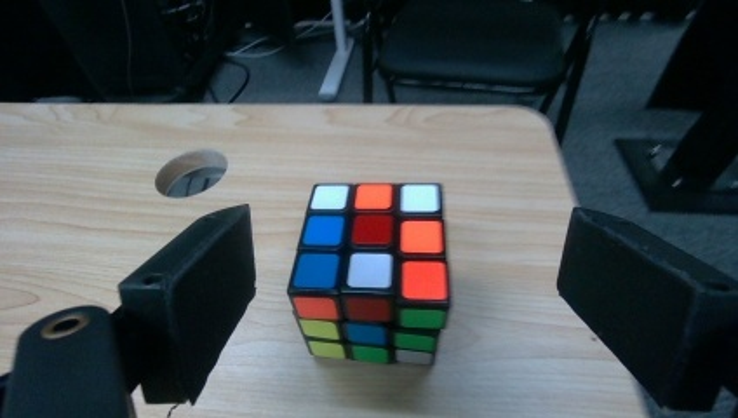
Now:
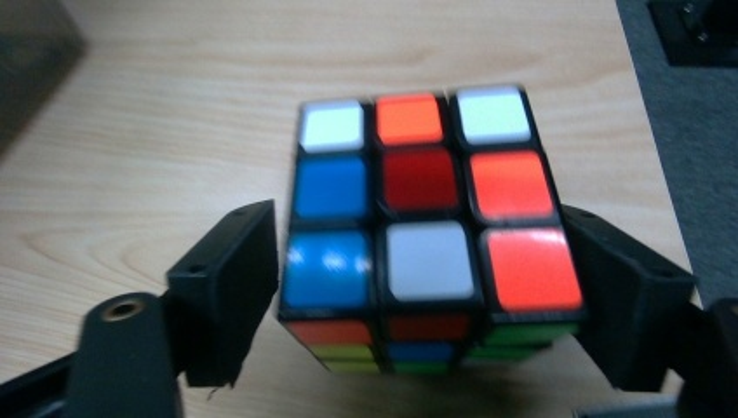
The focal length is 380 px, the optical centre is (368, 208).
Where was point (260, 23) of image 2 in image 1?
out of view
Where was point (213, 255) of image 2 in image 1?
on the gripper
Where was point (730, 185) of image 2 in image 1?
out of view
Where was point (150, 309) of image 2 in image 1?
on the gripper
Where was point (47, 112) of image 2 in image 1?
out of view
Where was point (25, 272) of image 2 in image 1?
out of view
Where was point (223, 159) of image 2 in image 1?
out of view
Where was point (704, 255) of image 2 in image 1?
out of view
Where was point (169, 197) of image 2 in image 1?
out of view
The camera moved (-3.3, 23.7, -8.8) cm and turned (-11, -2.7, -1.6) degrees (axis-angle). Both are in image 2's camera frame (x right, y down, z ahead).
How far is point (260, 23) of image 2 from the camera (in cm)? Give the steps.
Match in image 1: out of view, so can't triangulate
Depth ≈ 21.8 cm
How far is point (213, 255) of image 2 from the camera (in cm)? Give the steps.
Match in image 1: it moves with the camera, so can't triangulate
Depth ≈ 7.1 cm
